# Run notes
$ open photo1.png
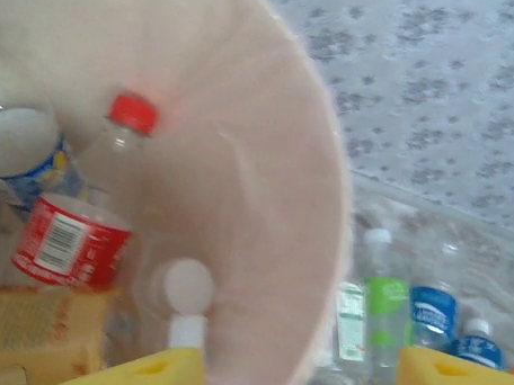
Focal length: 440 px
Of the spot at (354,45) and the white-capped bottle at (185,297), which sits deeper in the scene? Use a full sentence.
Depth comparison of the spot at (354,45) and the white-capped bottle at (185,297): the farther is the spot at (354,45).

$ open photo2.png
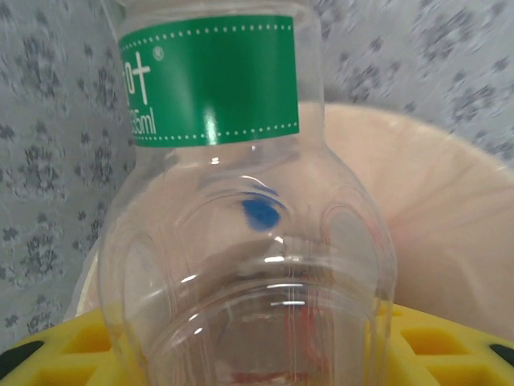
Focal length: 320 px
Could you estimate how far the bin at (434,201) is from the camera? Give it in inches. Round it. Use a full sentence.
The photo places the bin at (434,201) at a depth of 9in.

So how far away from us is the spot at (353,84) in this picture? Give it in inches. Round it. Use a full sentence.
Looking through the camera, the spot at (353,84) is about 14in away.

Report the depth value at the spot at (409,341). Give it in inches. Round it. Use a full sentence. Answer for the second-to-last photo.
Relative to the camera, the spot at (409,341) sits at a depth of 18in.

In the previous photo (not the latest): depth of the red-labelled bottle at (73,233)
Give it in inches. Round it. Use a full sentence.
The camera is separated from the red-labelled bottle at (73,233) by 11in.

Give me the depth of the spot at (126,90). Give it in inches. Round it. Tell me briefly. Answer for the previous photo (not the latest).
From the lens, the spot at (126,90) is about 12in away.

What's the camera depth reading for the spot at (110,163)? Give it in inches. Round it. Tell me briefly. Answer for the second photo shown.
The spot at (110,163) appears at a camera distance of 15in.

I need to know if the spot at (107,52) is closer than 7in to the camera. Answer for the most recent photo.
Nope

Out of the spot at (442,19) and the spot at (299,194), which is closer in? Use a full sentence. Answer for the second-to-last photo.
In the comparison between the spot at (442,19) and the spot at (299,194), the closer to the camera is the spot at (299,194).

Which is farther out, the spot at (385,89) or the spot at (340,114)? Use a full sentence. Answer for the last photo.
Between the spot at (385,89) and the spot at (340,114), the greater distance from the camera belongs to the spot at (385,89).

